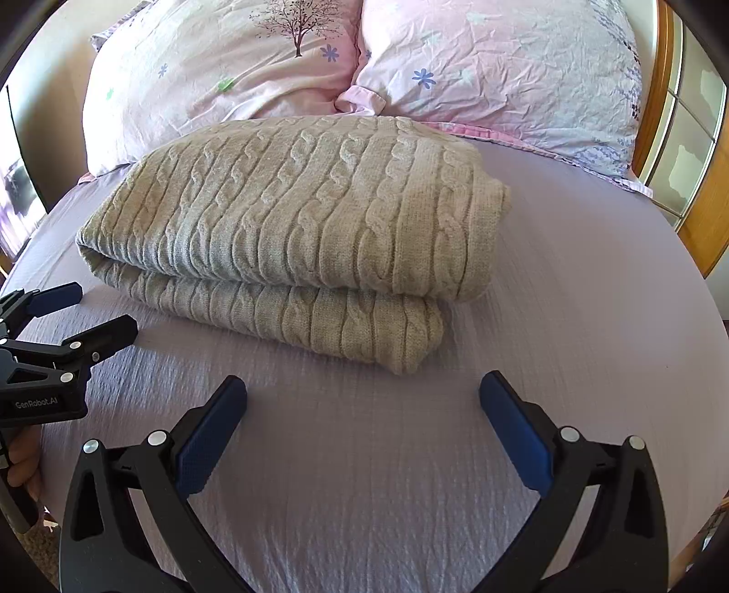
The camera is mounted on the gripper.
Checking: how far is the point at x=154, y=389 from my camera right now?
~4.2 inches

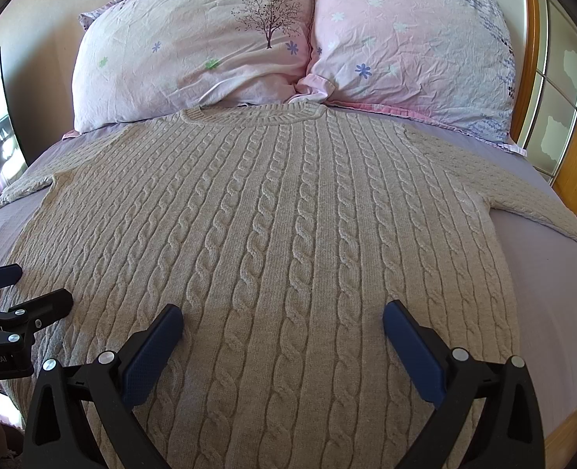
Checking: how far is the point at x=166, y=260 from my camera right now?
~5.1 inches

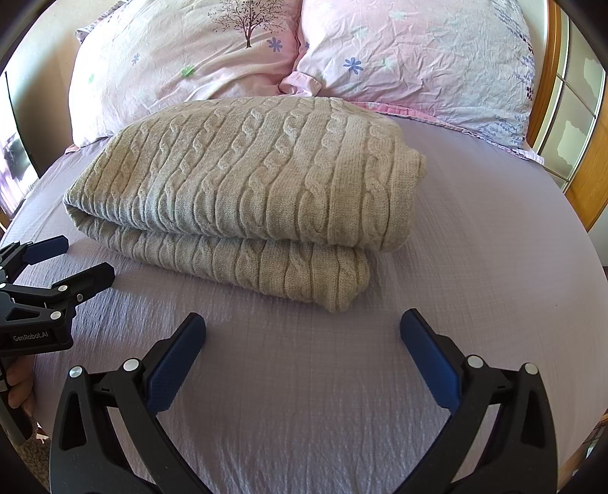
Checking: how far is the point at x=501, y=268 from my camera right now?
~5.0 inches

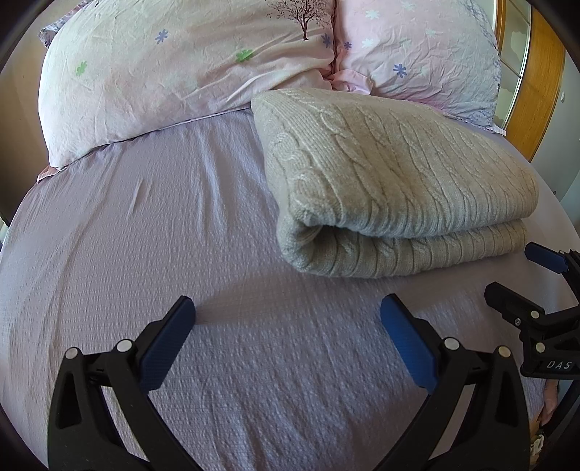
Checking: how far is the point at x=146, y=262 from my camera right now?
~4.7 inches

